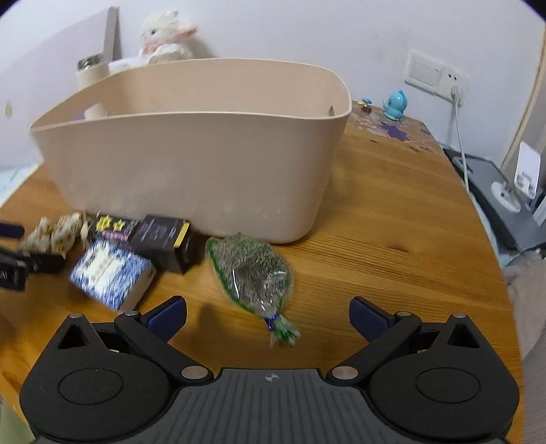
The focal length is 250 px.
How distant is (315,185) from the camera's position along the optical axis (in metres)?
0.168

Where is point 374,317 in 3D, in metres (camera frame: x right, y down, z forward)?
(0.047, 0.035, 0.105)

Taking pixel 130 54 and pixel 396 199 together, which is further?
pixel 130 54

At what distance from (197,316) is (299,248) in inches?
4.03

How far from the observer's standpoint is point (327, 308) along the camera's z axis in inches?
7.26

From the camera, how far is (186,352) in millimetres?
155

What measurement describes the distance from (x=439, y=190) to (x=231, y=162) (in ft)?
1.037

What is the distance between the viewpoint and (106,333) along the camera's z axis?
0.247ft

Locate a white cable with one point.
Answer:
[458, 143]

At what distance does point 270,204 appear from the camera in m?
0.175

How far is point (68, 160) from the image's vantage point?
157mm

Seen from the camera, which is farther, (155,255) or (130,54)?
(130,54)

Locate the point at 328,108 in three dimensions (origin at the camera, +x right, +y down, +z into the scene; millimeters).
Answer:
(61, -140, 243)

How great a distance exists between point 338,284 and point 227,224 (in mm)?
100

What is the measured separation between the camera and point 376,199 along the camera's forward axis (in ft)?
0.908

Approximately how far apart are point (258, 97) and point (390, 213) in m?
0.215

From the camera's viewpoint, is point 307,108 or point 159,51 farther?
point 159,51

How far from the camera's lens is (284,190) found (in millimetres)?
164
